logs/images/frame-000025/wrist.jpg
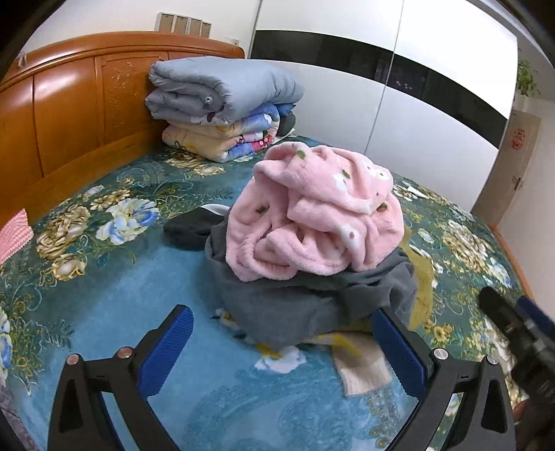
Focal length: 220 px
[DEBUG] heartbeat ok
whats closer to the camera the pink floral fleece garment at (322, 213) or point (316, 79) The pink floral fleece garment at (322, 213)
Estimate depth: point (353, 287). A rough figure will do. 25 centimetres
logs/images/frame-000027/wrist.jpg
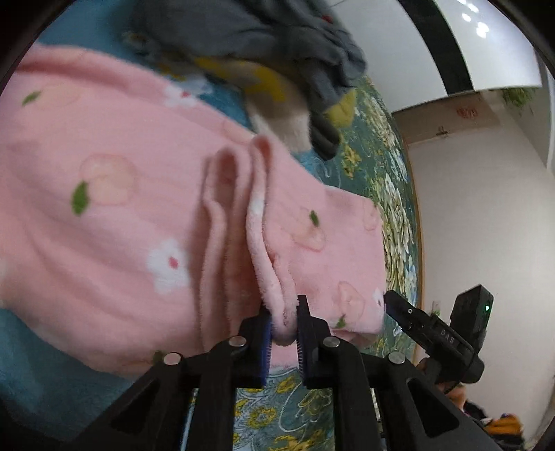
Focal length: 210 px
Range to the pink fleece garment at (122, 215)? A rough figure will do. 10 centimetres
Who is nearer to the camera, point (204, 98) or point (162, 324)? Point (162, 324)
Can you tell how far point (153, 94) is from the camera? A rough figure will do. 13 centimetres
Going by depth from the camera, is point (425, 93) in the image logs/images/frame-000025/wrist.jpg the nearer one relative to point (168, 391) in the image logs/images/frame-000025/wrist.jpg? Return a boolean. False
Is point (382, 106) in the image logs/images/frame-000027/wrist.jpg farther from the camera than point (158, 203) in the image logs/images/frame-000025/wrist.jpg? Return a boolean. True
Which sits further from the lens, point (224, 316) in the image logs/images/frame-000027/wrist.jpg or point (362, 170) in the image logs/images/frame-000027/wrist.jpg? Point (362, 170) in the image logs/images/frame-000027/wrist.jpg
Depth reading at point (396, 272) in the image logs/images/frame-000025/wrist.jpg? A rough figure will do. 26 centimetres
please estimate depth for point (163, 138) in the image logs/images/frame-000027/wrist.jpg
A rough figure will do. 13 centimetres
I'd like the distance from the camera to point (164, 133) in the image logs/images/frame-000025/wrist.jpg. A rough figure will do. 84 centimetres
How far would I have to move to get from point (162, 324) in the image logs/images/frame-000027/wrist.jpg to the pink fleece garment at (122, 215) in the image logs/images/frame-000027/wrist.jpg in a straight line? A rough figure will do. 7 centimetres
